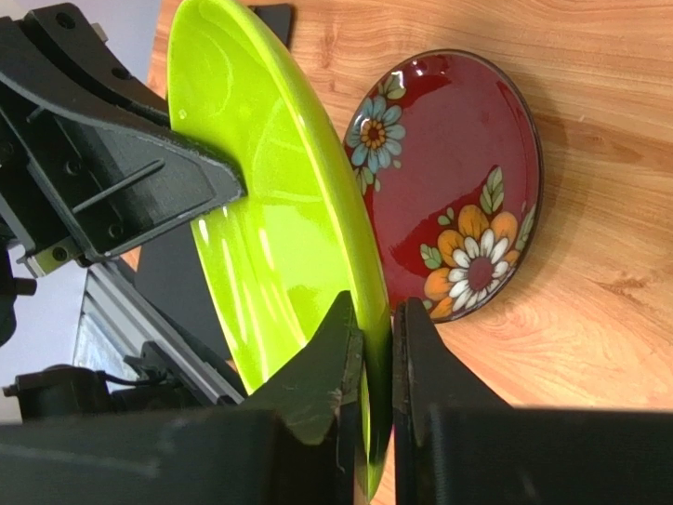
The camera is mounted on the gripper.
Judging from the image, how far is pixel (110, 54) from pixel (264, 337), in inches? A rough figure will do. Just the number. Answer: 5
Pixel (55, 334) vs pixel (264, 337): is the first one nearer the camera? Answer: nope
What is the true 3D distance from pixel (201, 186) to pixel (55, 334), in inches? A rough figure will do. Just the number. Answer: 28
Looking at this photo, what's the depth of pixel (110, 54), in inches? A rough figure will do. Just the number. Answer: 10
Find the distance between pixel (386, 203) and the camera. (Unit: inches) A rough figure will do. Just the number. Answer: 15
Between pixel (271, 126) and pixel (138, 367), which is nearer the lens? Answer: pixel (271, 126)
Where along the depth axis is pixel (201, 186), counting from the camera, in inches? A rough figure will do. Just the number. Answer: 9
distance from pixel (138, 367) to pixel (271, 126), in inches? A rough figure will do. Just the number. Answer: 21
